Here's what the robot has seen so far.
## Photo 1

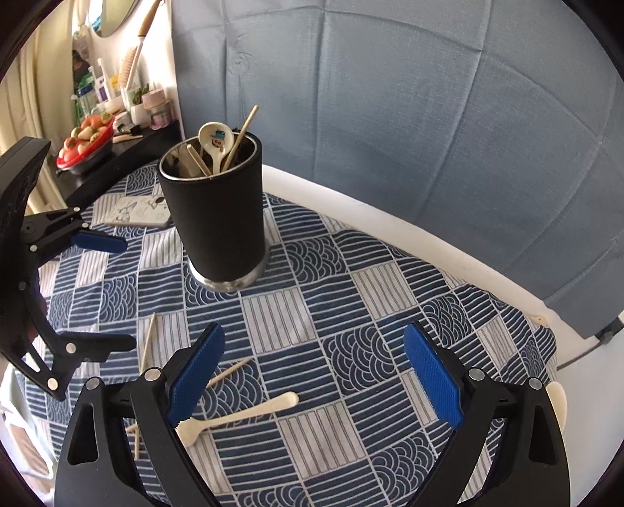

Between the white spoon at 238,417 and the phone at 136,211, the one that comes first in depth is the white spoon.
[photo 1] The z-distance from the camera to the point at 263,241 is 0.295 m.
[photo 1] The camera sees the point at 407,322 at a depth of 0.284 m.
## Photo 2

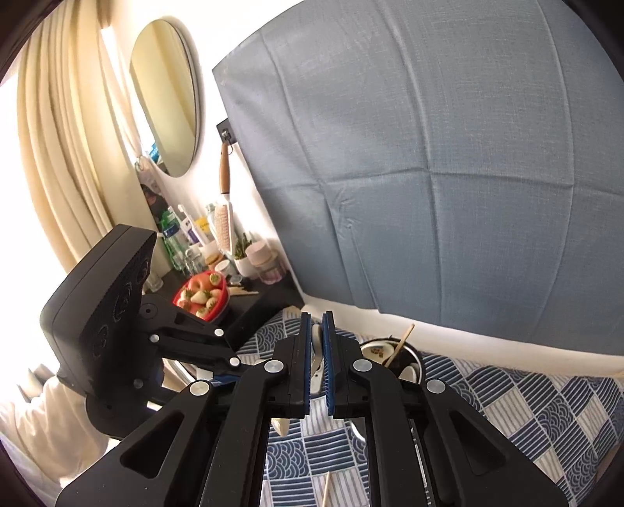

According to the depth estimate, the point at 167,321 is 0.152 m from the camera.
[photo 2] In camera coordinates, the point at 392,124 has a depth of 0.262 m.
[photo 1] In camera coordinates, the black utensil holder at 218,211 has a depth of 0.197 m.
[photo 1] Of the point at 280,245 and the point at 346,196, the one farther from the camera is the point at 346,196.
